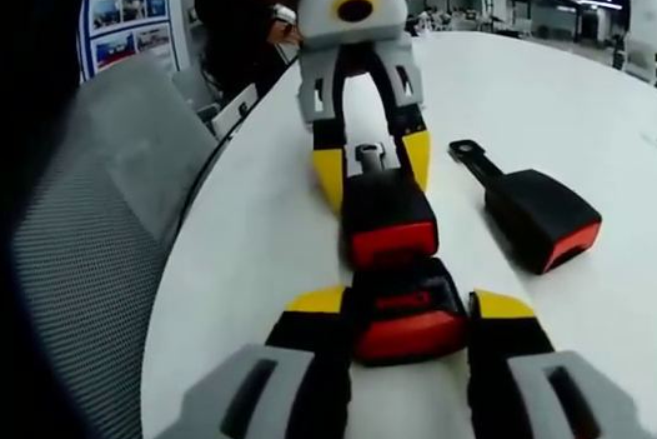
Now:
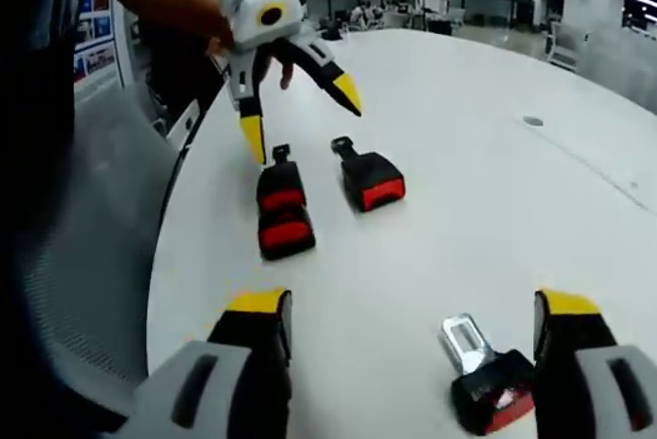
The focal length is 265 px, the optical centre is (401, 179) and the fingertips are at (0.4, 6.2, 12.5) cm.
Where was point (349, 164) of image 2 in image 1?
[502, 188]
